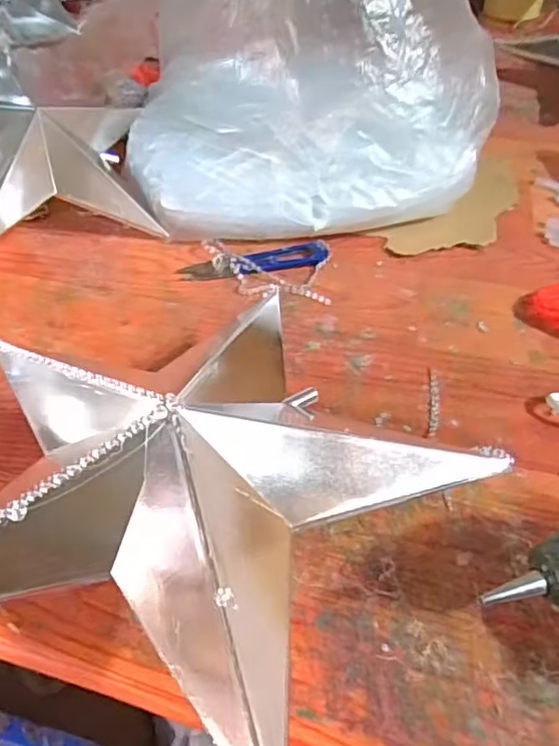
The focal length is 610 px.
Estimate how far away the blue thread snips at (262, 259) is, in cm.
48.8
